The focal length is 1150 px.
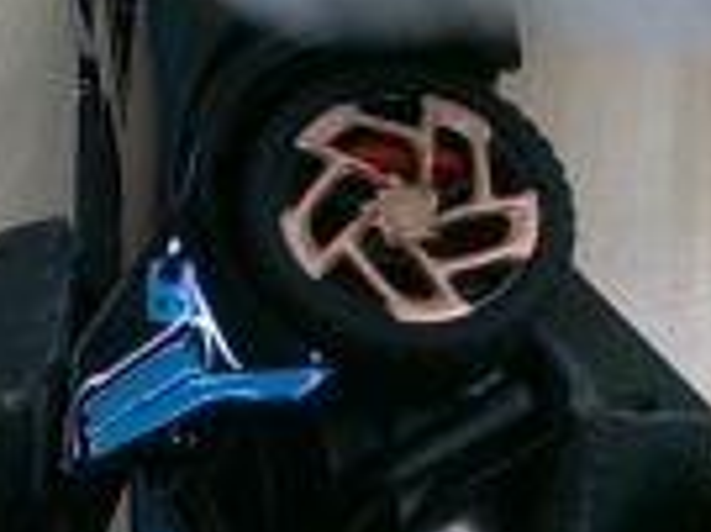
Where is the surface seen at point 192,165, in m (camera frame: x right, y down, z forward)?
(-0.011, -0.007, 0.079)

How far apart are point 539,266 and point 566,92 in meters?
0.090

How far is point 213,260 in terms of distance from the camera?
7.7cm

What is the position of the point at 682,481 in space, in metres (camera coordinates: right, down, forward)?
(0.020, 0.013, 0.077)

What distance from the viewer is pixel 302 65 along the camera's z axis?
76 millimetres

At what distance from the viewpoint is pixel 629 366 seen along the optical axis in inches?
3.15

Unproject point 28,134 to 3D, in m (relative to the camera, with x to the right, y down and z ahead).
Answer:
(-0.044, -0.018, 0.149)

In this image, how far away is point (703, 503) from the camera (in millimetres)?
77

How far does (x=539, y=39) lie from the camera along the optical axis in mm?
167

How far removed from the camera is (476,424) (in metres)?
0.078

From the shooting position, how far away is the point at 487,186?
0.256 ft

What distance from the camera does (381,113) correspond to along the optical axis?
0.078 meters

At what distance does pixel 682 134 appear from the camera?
163mm

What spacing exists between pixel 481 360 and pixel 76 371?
1.09 inches

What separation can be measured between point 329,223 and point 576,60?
0.098 metres

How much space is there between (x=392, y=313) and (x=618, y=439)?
0.62 inches
